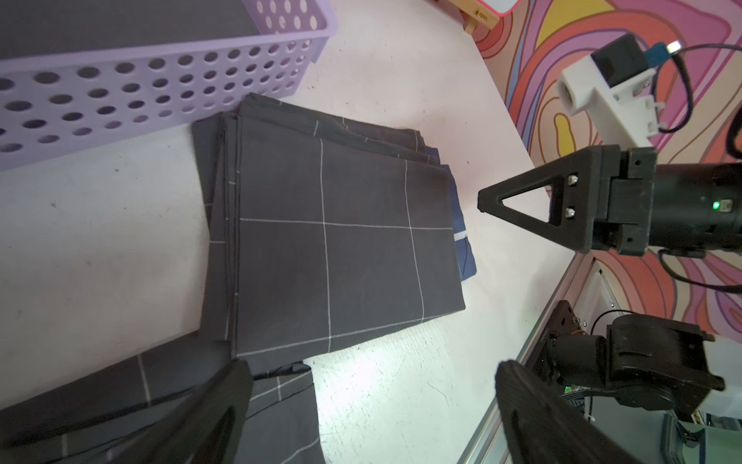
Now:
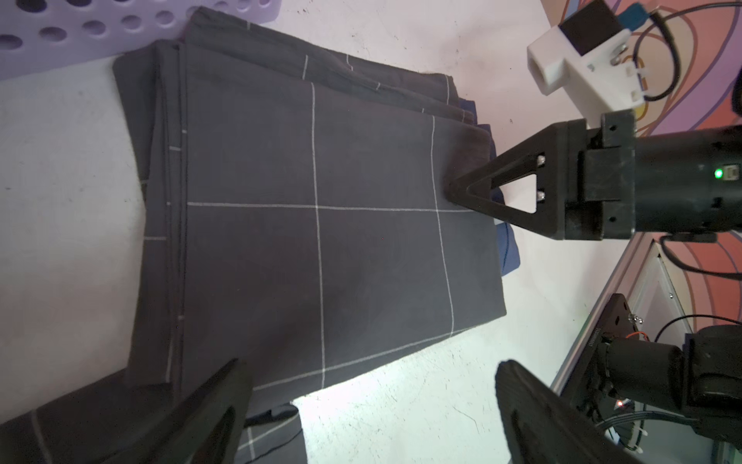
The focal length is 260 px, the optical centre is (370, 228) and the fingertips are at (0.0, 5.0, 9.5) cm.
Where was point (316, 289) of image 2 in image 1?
[324, 280]
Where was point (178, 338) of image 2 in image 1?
[234, 308]
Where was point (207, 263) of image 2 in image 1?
[252, 258]
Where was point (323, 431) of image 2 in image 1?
[327, 391]
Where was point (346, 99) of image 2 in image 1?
[344, 149]
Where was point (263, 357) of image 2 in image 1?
[288, 325]
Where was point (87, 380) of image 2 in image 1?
[173, 337]
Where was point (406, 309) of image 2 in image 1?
[388, 298]
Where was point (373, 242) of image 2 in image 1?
[363, 248]
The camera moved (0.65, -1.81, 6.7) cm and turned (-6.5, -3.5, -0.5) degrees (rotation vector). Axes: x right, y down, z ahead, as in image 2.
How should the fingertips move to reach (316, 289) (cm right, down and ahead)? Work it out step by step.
In image 1: (324, 280)
Lens distortion: small
Without the rotation = (324, 280) rotated by (6.5, 3.5, 0.5) degrees = (341, 249)
Disparity in y = 249 - 289 = -40 px
Pixels from centre = 249 - 228 = 21 px
Depth = (focal length * move down - pixels from centre * move ahead) / disparity = (260 * (-1.81) - 21 * 6.7) / (-40) = (-470.6 - 140.7) / (-40) = -611.3 / (-40) = 15.3 cm
Right of the camera ≈ -3.2 cm
Down from the camera ≈ 3.4 cm
Offset = (right, down, depth) - fingertips = (-3.2, 3.4, 15.3) - (0.0, 5.0, 9.5) = (-3.2, -1.6, 5.8) cm
Between the fingers? no
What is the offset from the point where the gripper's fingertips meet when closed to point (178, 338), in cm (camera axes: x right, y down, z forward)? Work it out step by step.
In image 1: (234, 308)
Lens distortion: small
Without the rotation = (234, 308) rotated by (6.5, 3.5, 0.5) degrees = (256, 274)
Disparity in x = 256 - 178 = 78 px
Pixels from centre = 256 - 370 = -114 px
Depth = (focal length * move right - pixels from centre * move ahead) / disparity = (260 * 0.65 - (-114) * 6.7) / 78 = (169 - (-763.8)) / 78 = 932.8 / 78 = 12.0 cm
Right of the camera ≈ -8.9 cm
Down from the camera ≈ 4.7 cm
Offset = (right, down, depth) - fingertips = (-8.9, 4.7, 12.0) - (0.0, 5.0, 9.5) = (-8.9, -0.3, 2.5) cm
Between the fingers? no
